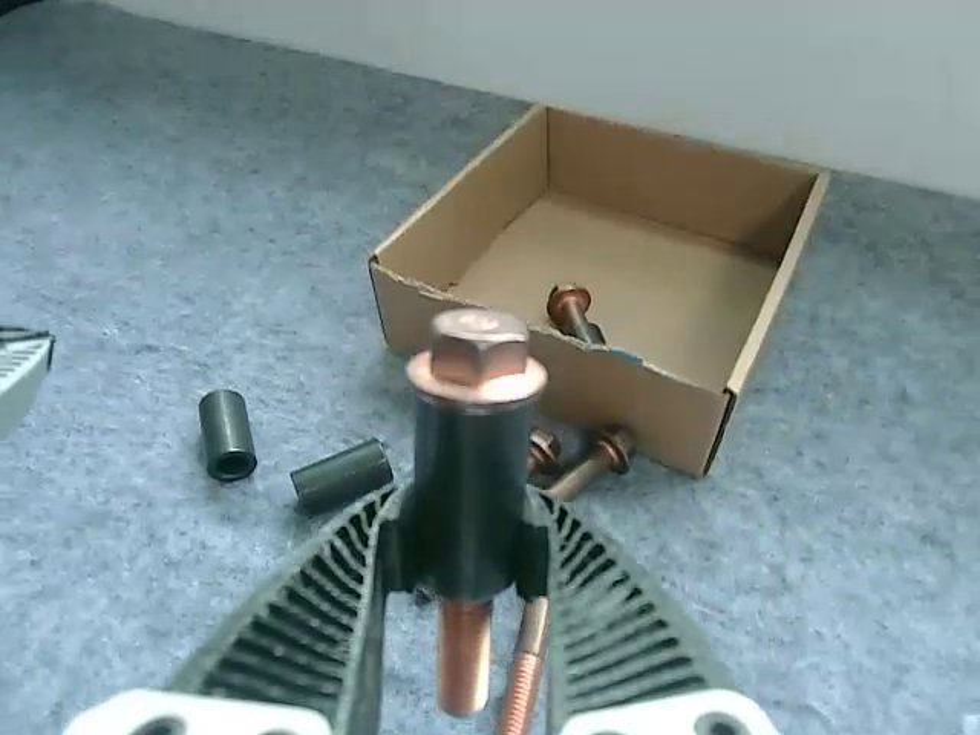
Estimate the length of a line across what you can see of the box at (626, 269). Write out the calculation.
Real size ≈ 15.2 cm
Edges: (441, 191), (767, 328)
Size in pixels = √((767 - 441)² + (328 - 191)²) = 354 px
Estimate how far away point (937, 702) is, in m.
0.21
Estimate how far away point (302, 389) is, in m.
0.30
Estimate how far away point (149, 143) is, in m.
0.45
